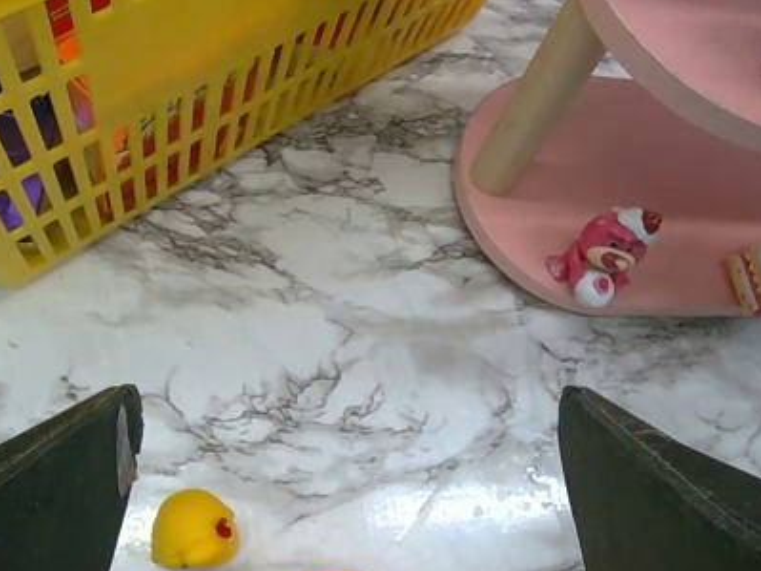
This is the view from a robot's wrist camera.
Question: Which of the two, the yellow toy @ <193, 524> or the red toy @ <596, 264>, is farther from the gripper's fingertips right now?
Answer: The red toy.

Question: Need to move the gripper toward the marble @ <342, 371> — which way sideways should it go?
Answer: Left.

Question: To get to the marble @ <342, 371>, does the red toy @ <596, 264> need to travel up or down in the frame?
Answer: Down.

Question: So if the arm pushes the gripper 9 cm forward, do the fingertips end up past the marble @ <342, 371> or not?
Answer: Nope.

